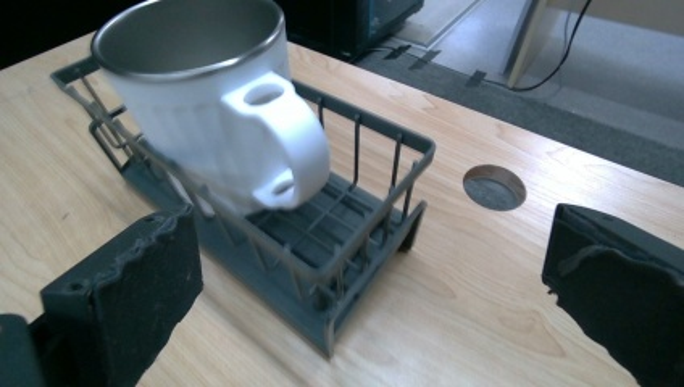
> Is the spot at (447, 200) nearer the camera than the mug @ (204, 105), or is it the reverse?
Going with the mug @ (204, 105).
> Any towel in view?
no
